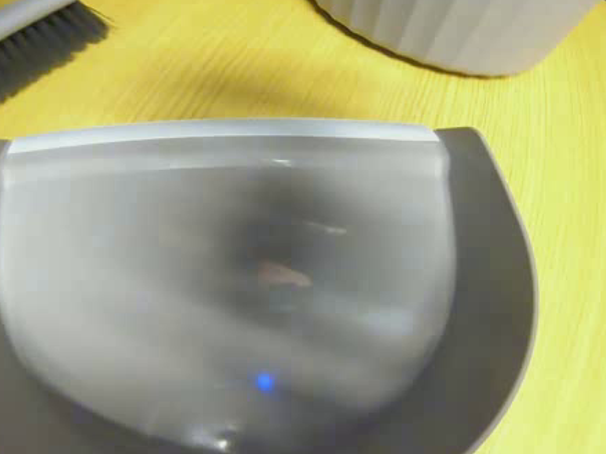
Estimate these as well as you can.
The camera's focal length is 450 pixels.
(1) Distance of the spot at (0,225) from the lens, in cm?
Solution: 15.4 cm or so.
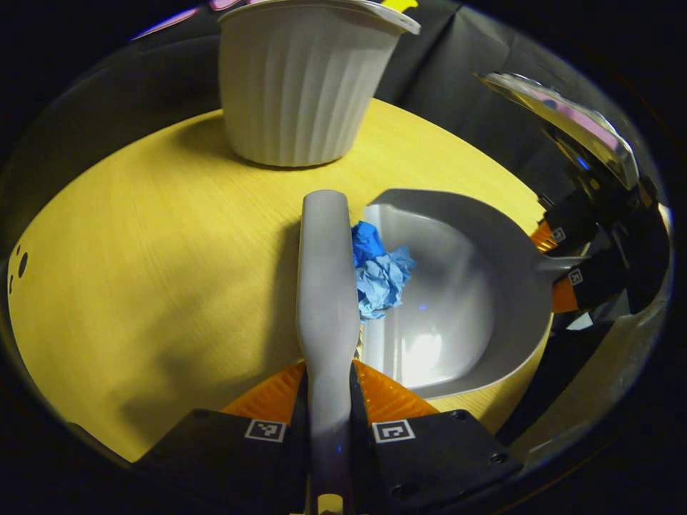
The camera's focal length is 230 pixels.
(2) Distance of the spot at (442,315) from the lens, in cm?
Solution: 16.0 cm or so.
